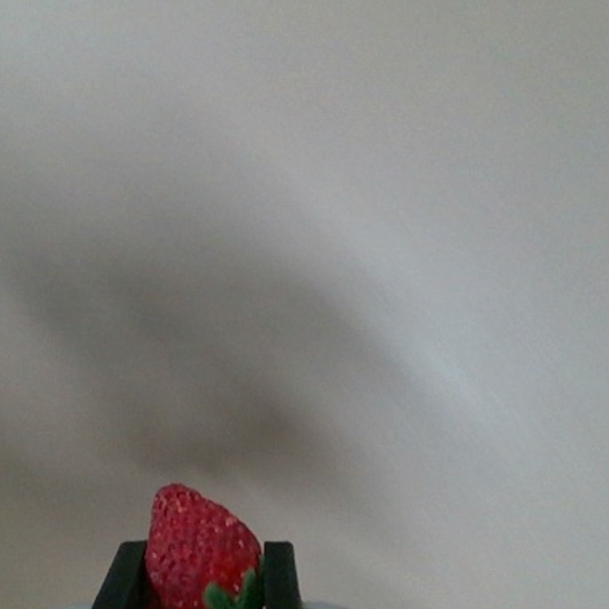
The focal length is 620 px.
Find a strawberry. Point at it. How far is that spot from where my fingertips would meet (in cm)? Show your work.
Where the fingertips would meet: at (206, 576), depth: about 16.4 cm
Strawberry: at (202, 560), depth: about 14.1 cm
Ahead = object depth - fingertip depth = 14.1 - 16.4 = -2.3 cm
Right of the fingertips: about 0.1 cm
Down from the fingertips: about -1.2 cm
Distance = sqrt(ahead^2 + right^2 + down^2) = sqrt((-2.3)^2 + 0.1^2 + (-1.2)^2) = 2.6 cm
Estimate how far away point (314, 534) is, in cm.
23.0
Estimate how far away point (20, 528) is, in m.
0.241
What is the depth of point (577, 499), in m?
0.219
